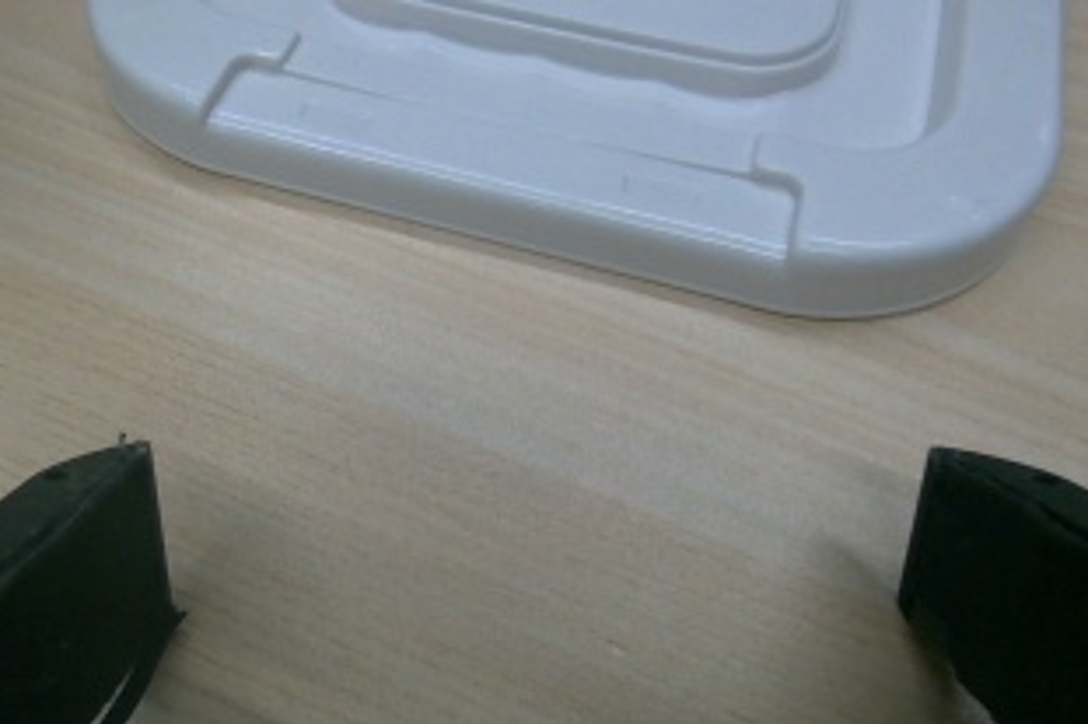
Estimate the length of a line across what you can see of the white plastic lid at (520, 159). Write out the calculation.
Physical size: about 13.7 cm
Opposite edges: (187, 159), (1054, 159)
Size in pixels = 1054 - 187 = 867 px
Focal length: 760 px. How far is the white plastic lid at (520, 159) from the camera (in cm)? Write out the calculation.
Distance = focal length * physical size / size in pixels = 760 * 13.7 / 867 = 12.0 cm
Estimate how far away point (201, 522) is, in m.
0.102
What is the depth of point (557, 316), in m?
0.117
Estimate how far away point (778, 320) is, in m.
0.116
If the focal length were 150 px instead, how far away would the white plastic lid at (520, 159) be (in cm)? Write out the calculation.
Distance = focal length * physical size / size in pixels = 150 * 13.7 / 867 = 2.4 cm
